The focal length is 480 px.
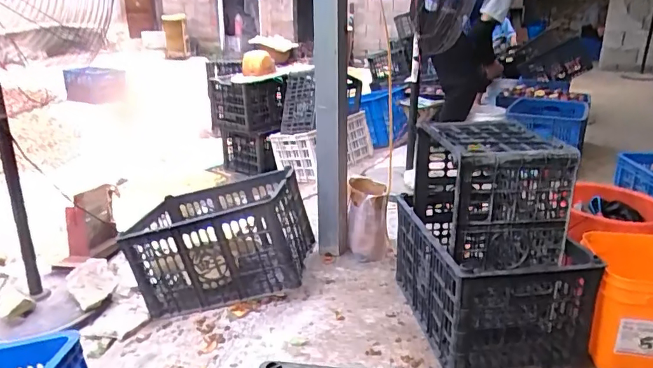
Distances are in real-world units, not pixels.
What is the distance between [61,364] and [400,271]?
91.5 centimetres

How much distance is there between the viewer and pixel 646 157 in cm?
165.6

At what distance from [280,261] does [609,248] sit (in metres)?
0.88

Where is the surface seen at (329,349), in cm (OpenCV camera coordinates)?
(0.9, 41.0, 120.8)

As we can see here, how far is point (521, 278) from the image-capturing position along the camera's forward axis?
3.396 feet

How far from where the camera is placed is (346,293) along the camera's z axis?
4.744 ft

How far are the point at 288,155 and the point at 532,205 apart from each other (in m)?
1.64

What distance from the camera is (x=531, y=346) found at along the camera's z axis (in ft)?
3.77

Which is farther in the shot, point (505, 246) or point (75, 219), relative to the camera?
point (75, 219)

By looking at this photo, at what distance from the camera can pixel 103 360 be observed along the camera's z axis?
1.32m

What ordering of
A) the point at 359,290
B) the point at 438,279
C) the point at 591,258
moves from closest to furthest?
the point at 591,258
the point at 438,279
the point at 359,290

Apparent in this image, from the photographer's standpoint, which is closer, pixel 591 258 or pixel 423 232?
pixel 591 258

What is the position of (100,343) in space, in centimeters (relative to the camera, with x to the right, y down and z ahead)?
(-63.4, 44.7, 138.7)

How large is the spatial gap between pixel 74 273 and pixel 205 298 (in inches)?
18.37

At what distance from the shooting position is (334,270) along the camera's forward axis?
1.55 meters

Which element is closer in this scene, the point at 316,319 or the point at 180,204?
the point at 316,319

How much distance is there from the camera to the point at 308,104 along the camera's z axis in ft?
8.30

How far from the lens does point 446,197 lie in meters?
1.39

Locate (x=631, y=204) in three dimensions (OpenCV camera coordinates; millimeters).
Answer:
(932, 60, 1428)

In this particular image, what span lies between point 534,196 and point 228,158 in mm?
2098

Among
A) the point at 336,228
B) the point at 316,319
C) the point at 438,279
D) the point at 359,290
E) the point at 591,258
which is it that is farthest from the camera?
the point at 336,228

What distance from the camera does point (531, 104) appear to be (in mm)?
2591

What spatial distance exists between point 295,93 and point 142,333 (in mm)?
1571
